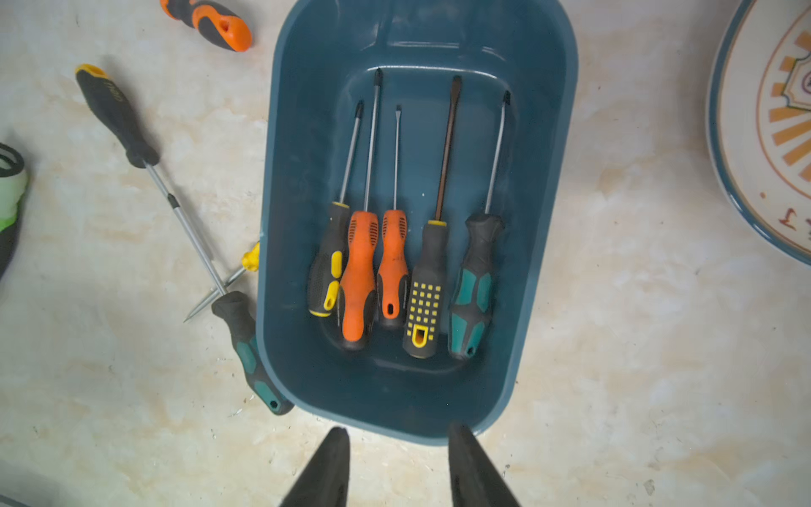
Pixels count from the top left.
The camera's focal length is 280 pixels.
gripper right or left of the teal-and-black screwdriver seen at (471, 310)? -> left
To end up at the orange-and-black-handled screwdriver seen at (224, 28), should the teal-and-black screwdriver seen at (471, 310) be nudged left or right? -> left
Judging by the image, which way, down or up, should the teal-and-black screwdriver seen at (471, 310) go to reach the orange-and-black-handled screwdriver seen at (224, 28)? -> up
do the fingertips overshoot the teal-and-black screwdriver seen at (471, 310) when the gripper goes 0.069 m forward? -> nope
